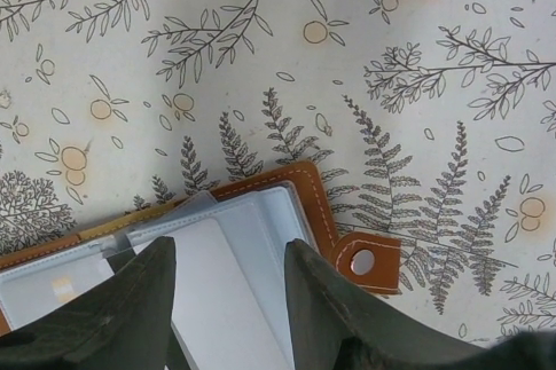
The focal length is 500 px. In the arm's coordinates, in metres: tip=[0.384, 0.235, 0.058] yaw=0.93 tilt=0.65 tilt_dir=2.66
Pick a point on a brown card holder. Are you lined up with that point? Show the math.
Brown card holder: at (299, 174)
Where the gripper would land if lowered straight down: (241, 215)
Error right in the picture ≈ 0.021 m
Error up in the picture ≈ 0.014 m
Picture right, in the arm's axes = (cos(yaw), sin(yaw)) = (cos(0.93), sin(0.93)) = (0.598, 0.802)
Picture up, in the arm's axes = (-sin(yaw), cos(yaw)) = (-0.802, 0.598)
Move = error right × picture right + error up × picture up = 0.021 × (0.598, 0.802) + 0.014 × (-0.802, 0.598) = (0.001, 0.025) m
Goal = tip + move = (0.384, 0.235) + (0.001, 0.025) = (0.385, 0.260) m
Distance to move = √(0.001² + 0.025²) = 0.025 m
Lined up (within 0.02 m)? 0.025 ≥ 0.02, so no
